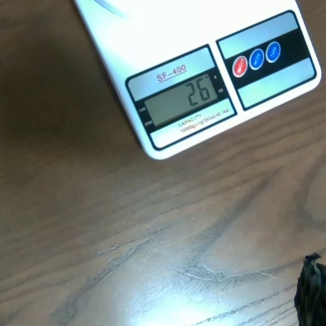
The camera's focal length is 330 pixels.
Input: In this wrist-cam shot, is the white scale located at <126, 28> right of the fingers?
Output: Nope
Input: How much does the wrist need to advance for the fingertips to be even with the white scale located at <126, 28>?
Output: Roughly 174 mm
